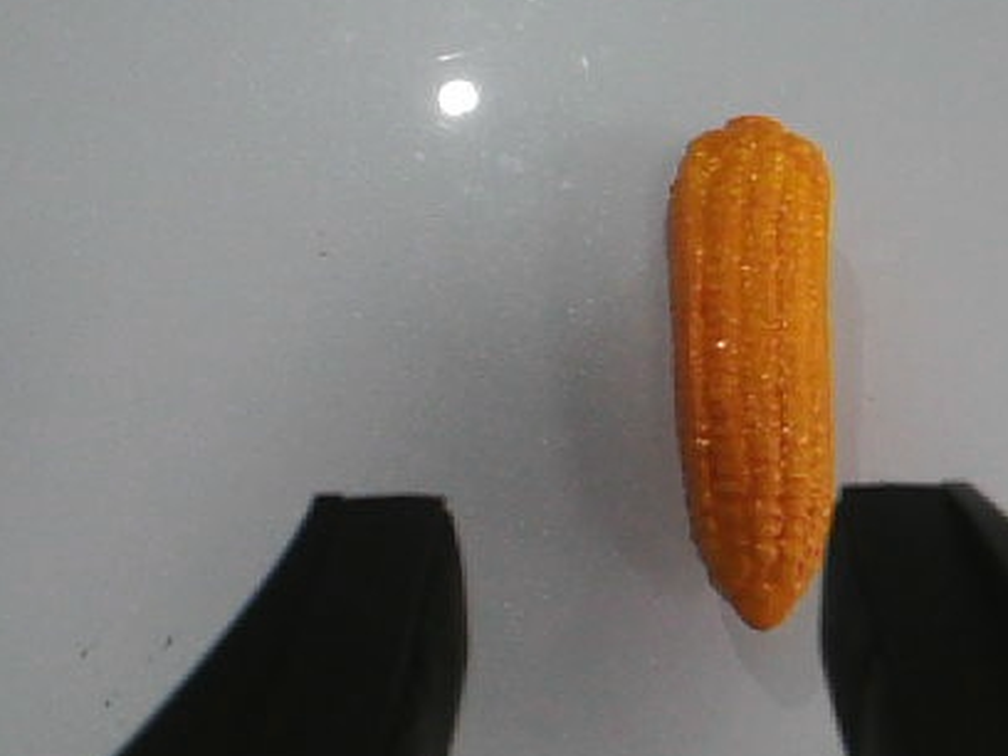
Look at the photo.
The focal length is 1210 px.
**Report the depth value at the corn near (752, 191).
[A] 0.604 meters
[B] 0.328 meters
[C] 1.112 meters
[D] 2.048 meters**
B

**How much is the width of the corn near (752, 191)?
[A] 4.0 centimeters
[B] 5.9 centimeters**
A

